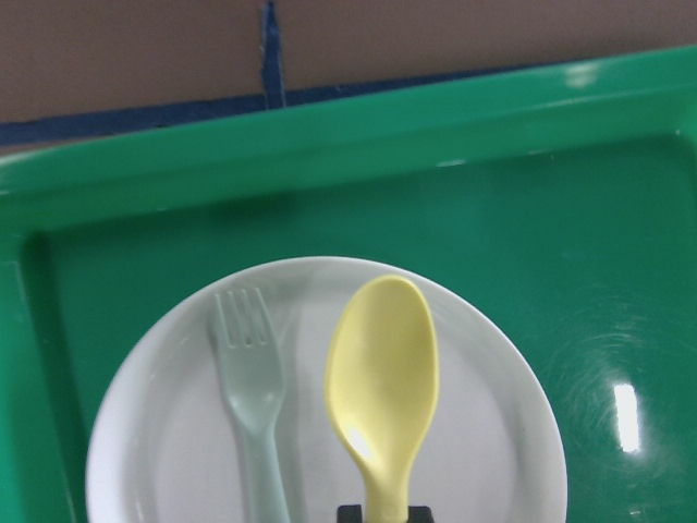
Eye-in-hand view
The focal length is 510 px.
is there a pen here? No.
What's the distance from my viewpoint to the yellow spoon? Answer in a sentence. That's 15.7 cm.
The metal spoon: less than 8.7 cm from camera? I can't see the metal spoon here.
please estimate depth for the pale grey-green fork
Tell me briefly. Around 20.2 cm.
